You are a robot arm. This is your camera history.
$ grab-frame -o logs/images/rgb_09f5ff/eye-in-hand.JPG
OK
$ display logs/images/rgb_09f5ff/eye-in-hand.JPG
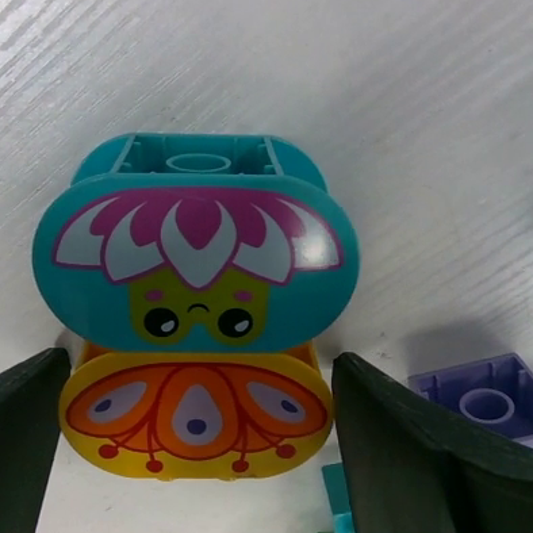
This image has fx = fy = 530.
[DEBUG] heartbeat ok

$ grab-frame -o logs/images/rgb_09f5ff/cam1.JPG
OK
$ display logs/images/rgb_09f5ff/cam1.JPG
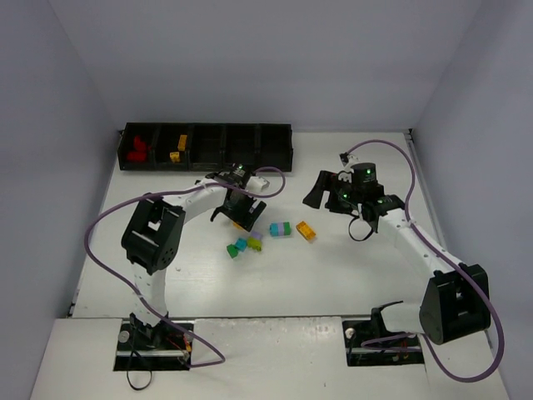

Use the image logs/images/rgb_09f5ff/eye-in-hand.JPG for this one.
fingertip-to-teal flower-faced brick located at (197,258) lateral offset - 0.2 cm to the right.
